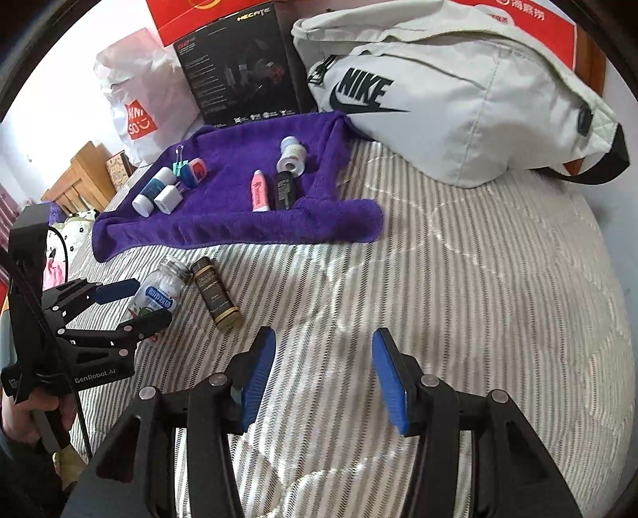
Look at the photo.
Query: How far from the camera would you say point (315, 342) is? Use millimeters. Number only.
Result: 164
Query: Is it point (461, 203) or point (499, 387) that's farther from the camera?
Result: point (461, 203)
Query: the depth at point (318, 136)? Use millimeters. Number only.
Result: 288
